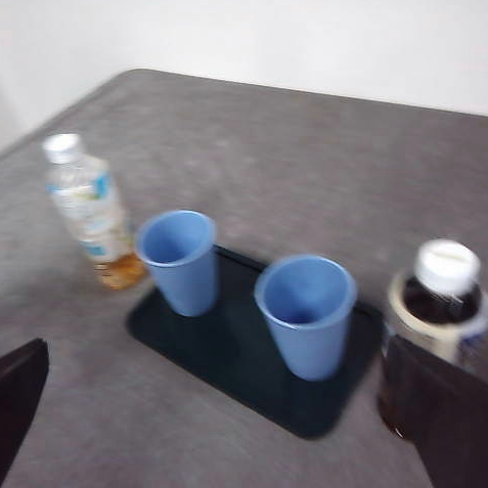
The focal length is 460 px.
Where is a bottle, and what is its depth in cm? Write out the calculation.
Position in the image: (82, 188)
Opposite edges: (65, 220), (119, 200)
Size in the image = √((119 - 65)² + (220 - 200)²) = 58 px
True size ≈ 6.2 cm
Distance from the camera = focal length × true size / size in the image = 460 × 6.2 / 58 = 49.2 cm
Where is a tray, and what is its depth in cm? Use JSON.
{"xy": [225, 347], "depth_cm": 49.5}
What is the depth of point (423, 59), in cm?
69.5
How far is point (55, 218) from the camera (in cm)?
71.3
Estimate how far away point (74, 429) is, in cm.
46.6
